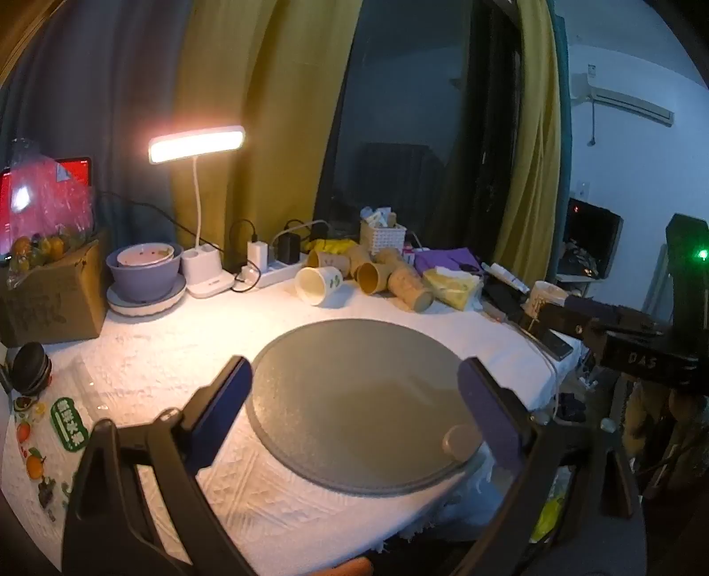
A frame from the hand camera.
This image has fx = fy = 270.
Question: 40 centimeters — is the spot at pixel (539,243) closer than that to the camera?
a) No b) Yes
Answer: a

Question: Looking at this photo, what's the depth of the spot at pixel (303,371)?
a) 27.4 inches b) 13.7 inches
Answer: b

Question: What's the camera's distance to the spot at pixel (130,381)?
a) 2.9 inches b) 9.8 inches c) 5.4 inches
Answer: b

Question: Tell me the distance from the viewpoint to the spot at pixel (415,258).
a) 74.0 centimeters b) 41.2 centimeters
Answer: a

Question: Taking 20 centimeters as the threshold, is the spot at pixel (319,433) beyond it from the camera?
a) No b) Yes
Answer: b

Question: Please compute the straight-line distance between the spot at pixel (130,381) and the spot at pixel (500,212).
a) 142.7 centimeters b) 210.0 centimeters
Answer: a

